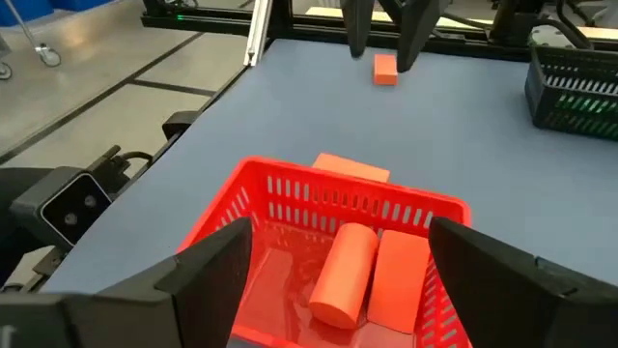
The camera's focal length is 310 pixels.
### How wide do my fingers need to spread to hold the orange cylinder at (x=335, y=301)?
~0.027 meters

### Distance of the orange cylinder at (x=335, y=301) from the lens?
~0.170 meters

### What length does the orange cylinder at (x=335, y=301) have?
~0.061 meters

